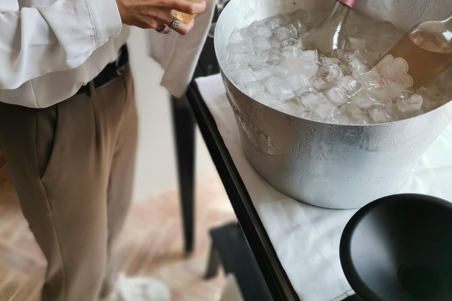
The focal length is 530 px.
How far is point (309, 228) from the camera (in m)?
0.981
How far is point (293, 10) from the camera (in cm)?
115.4
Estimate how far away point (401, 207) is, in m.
0.873
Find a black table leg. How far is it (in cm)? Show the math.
Location: (185, 164)
Edges: (182, 97), (190, 250)
Size in the image = √((190 - 182)² + (250 - 97)²) = 153 px
Physical size ≈ 48.8 cm
Distance from the camera = focal length × physical size / size in the image = 530 × 48.8 / 153 = 169.0 cm
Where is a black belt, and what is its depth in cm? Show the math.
Location: (109, 70)
Edges: (76, 94), (128, 53)
Size in the image = √((128 - 76)² + (94 - 53)²) = 66 px
Physical size ≈ 15.7 cm
Distance from the camera = focal length × physical size / size in the image = 530 × 15.7 / 66 = 126.1 cm
